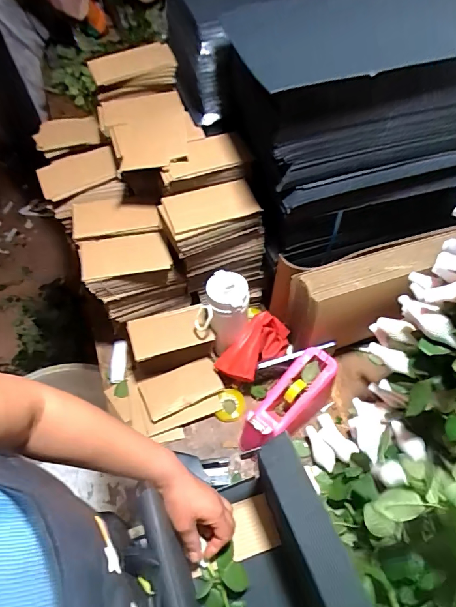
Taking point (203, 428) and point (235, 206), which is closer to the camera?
point (235, 206)

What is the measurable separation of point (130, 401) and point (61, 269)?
1607 mm

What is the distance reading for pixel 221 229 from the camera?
0.643 meters

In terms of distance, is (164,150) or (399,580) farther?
(164,150)

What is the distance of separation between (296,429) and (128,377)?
0.336m

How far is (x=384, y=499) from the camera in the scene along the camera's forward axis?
438mm

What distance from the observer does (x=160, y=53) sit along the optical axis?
0.779 m

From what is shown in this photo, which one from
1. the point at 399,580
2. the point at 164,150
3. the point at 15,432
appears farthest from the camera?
the point at 164,150

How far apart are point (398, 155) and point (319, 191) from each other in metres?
0.129

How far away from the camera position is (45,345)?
181.9 centimetres

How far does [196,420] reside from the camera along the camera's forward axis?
0.714m

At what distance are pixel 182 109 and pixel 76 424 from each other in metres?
0.602

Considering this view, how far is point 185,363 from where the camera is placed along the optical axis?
2.569ft

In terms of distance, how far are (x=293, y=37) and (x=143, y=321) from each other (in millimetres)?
530

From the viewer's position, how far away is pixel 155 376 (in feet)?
2.524

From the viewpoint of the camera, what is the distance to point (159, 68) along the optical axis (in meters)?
0.769

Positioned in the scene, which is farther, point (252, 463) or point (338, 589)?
point (252, 463)

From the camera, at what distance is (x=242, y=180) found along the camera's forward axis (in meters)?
0.679

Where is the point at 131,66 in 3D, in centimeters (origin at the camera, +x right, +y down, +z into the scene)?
(-16.8, -41.4, 77.2)

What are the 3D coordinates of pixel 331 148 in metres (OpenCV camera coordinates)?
(0.140, -0.207, 0.559)

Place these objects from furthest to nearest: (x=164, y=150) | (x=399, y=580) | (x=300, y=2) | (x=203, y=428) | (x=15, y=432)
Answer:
(x=164, y=150) > (x=203, y=428) > (x=300, y=2) > (x=399, y=580) > (x=15, y=432)

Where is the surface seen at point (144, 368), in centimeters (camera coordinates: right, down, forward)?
(-16.4, 13.1, 79.0)

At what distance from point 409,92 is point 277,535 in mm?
646
